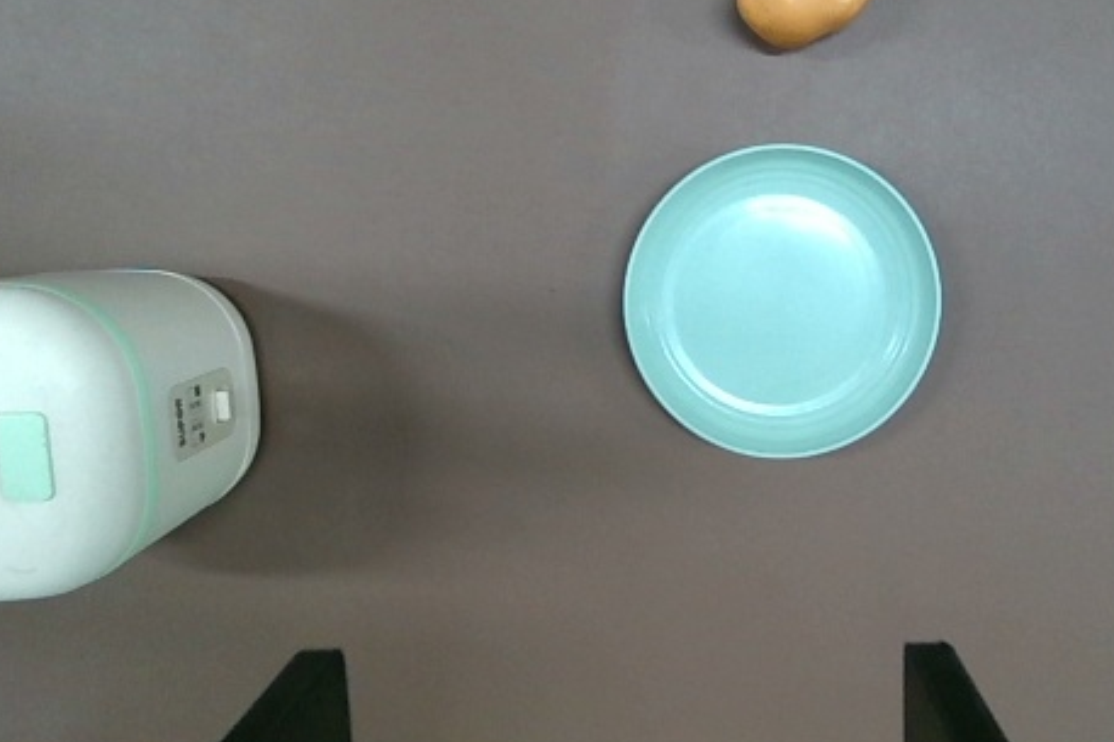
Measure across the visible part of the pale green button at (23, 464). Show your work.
Actual span ≈ 4.3 cm
Opposite edges: (19, 412), (27, 499)
Span in the image = sqrt((27 - 19)^2 + (499 - 412)^2) = 87 px
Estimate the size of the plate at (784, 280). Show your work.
Actual span ≈ 19.9 cm
Opposite edges: (712, 442), (852, 161)
Span in the image = sqrt((852 - 712)^2 + (442 - 161)^2) = 314 px
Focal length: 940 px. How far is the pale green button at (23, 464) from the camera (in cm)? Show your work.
Distance from the camera = focal length * actual span / span in the image = 940 * 4.3 / 87 = 46.5 cm
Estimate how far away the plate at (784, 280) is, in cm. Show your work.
Distance from the camera = focal length * actual span / span in the image = 940 * 19.9 / 314 = 59.6 cm
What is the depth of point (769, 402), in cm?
61.4
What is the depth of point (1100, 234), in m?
0.60
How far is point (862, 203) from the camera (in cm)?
58.9
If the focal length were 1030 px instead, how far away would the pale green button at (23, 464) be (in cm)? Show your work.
Distance from the camera = focal length * actual span / span in the image = 1030 * 4.3 / 87 = 50.9 cm
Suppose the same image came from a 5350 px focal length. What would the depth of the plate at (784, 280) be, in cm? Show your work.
Distance from the camera = focal length * actual span / span in the image = 5350 * 19.9 / 314 = 339.1 cm
